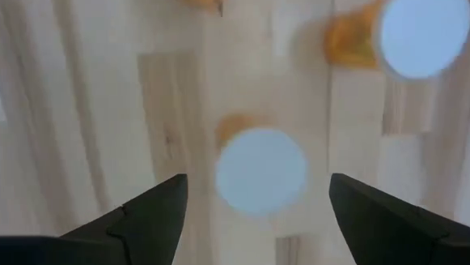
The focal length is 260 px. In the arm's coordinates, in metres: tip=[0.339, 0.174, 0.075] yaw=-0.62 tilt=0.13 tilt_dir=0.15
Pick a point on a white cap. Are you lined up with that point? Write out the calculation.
White cap: pixel (261, 164)
Going straight down, the gripper lands at: (253, 166)
Gap right in the picture ≈ 0.004 m
Gap up in the picture ≈ 0.001 m
Picture right, in the arm's axes = (cos(yaw), sin(yaw)) = (cos(-0.62), sin(-0.62)) = (0.814, -0.581)
Picture up, in the arm's axes = (-sin(yaw), cos(yaw)) = (0.581, 0.814)
Move = gap right × picture right + gap up × picture up = 0.004 × (0.814, -0.581) + 0.001 × (0.581, 0.814) = (0.004, -0.002) m
Goal = tip + move = (0.339, 0.174) + (0.004, -0.002) = (0.343, 0.172) m
Length of the move = √(0.004² + (-0.002)²) = 0.004 m
Lined up (within 0.02 m)? 0.004 < 0.02, so yes
